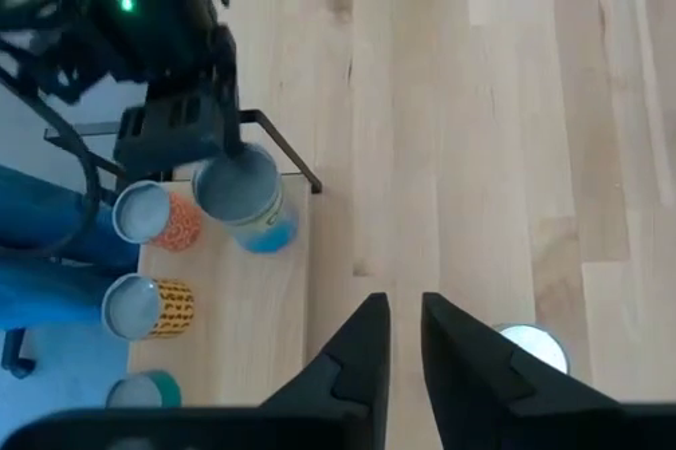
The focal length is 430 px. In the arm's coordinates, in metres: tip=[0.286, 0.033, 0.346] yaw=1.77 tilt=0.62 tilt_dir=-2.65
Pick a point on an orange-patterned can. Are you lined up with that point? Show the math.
Orange-patterned can: at (149, 303)
Where the gripper would land if lowered straight down: (444, 334)
Offset right in the picture ≈ -0.275 m
Offset up in the picture ≈ 0.027 m
Picture right, in the arm's axes = (cos(yaw), sin(yaw)) = (cos(1.77), sin(1.77)) = (-0.198, 0.980)
Picture up, in the arm's axes = (-sin(yaw), cos(yaw)) = (-0.980, -0.198)
Move = offset right × picture right + offset up × picture up = -0.275 × (-0.198, 0.980) + 0.027 × (-0.980, -0.198) = (0.028, -0.275) m
New position = tip + move = (0.286, 0.033) + (0.028, -0.275) = (0.314, -0.242) m
Distance to move = √(0.028² + (-0.275)²) = 0.276 m
Lined up (within 0.02 m)? 0.276 ≥ 0.02, so no
